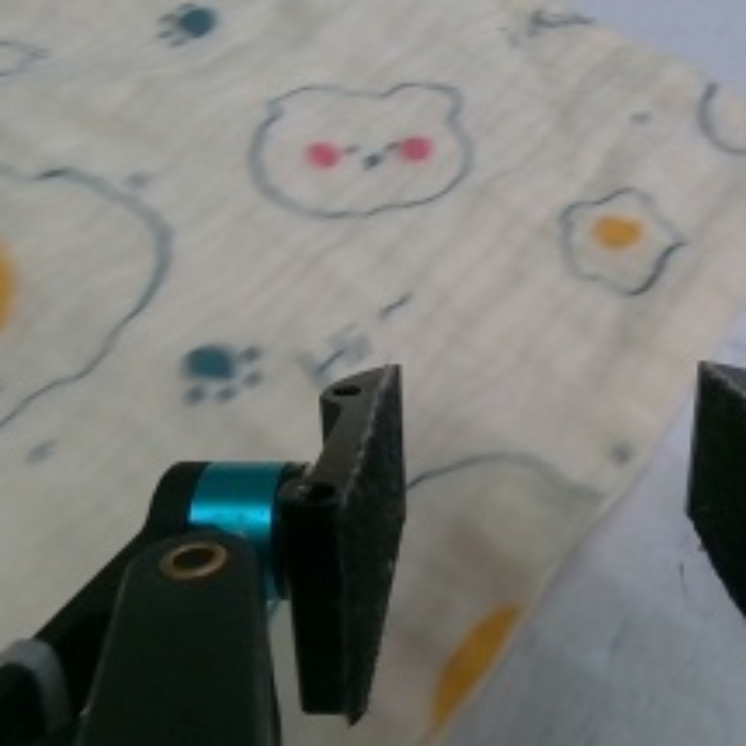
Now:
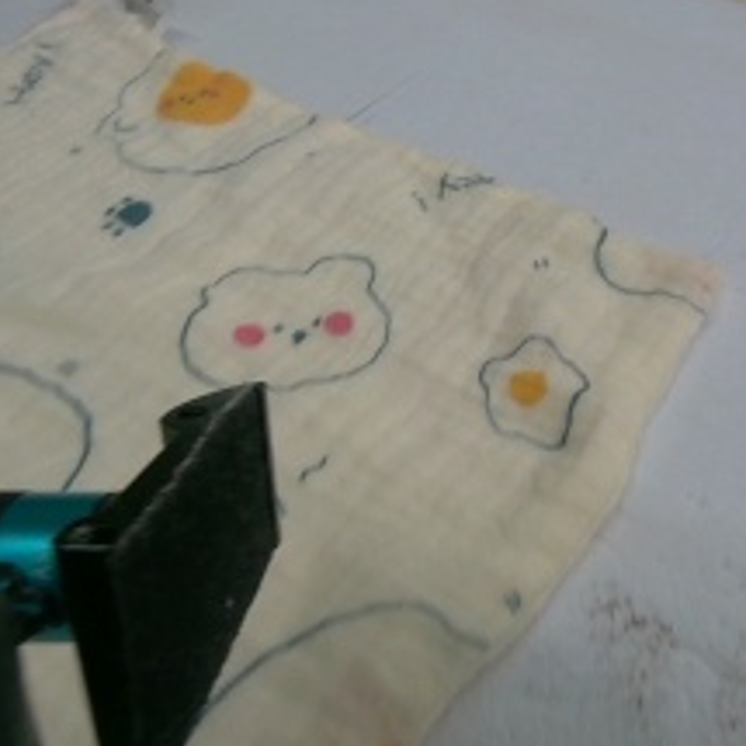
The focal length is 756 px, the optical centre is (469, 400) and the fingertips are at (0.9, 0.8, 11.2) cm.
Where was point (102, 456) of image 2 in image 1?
[180, 273]
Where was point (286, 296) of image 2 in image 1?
[361, 117]
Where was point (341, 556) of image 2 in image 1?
[430, 404]
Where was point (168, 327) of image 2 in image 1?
[238, 140]
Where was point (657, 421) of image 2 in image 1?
out of view
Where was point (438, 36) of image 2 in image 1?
out of view
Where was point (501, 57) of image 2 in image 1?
out of view
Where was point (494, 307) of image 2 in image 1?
[587, 154]
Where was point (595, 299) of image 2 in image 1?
[698, 157]
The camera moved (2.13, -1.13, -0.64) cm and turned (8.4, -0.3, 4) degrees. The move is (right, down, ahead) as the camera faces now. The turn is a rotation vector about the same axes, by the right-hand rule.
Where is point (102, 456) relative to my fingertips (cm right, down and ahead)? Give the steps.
Match in image 1: (180, 273)
Lens distortion: small
Corrected for the turn = (180, 273) rotated by (-8.4, 0.3, -4) degrees = (184, 405)
Parallax in x = 184 - 102 = 82 px
Pixels from centre = 184 - 469 = -285 px
Depth = (focal length * move right - pixels from centre * move ahead) / parallax = (756 * 2.13 - (-285) * (-0.64)) / 82 = (1610.28 - 182.4) / 82 = 1427.88 / 82 = 17.4 cm
Right of the camera = (x - centre x) * depth / focal length = (102 - 469) * 17.4 / 756 = -8.4 cm
Down from the camera = (y - centre y) * depth / focal length = (456 - 400) * 17.4 / 756 = 1.3 cm
From the fingertips = (right, down, depth) - fingertips = (-8.4, 1.3, 17.4) - (0.9, 0.8, 11.2) = (-9.3, 0.5, 6.2) cm
If I closed now, would that point be between the fingertips? no
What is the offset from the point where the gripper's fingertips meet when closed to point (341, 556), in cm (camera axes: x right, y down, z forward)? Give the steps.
Match in image 1: (430, 404)
Lens distortion: small
Corrected for the turn = (430, 404) rotated by (-8.4, 0.3, -4) degrees = (438, 518)
Parallax in x = 438 - 341 = 97 px
Pixels from centre = 438 - 469 = -31 px
Depth = (focal length * move right - pixels from centre * move ahead) / parallax = (756 * 2.13 - (-31) * (-0.64)) / 97 = (1610.28 - 19.84) / 97 = 1590.44 / 97 = 16.4 cm
Right of the camera = (x - centre x) * depth / focal length = (341 - 469) * 16.4 / 756 = -2.8 cm
Down from the camera = (y - centre y) * depth / focal length = (556 - 400) * 16.4 / 756 = 3.4 cm
From the fingertips = (right, down, depth) - fingertips = (-2.8, 3.4, 16.4) - (0.9, 0.8, 11.2) = (-3.7, 2.6, 5.2) cm
If I closed now, would that point be between the fingertips? no
